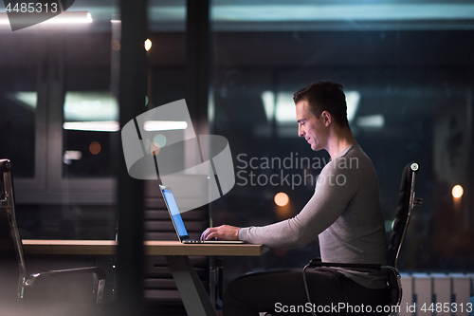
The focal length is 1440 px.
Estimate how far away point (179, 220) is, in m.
5.42
